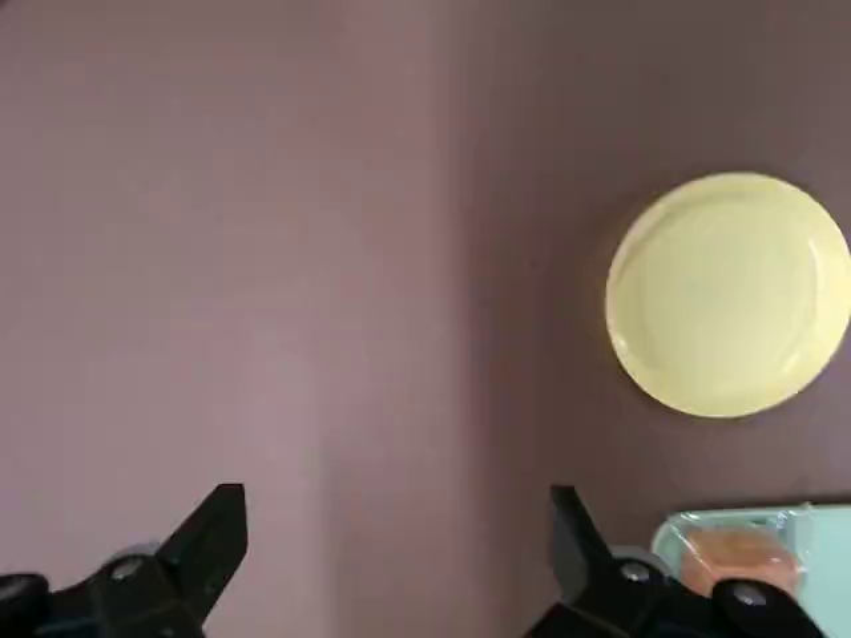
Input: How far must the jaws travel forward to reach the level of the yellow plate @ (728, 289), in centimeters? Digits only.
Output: 26.1
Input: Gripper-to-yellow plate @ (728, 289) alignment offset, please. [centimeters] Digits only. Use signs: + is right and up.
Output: (24.1, 4.8)
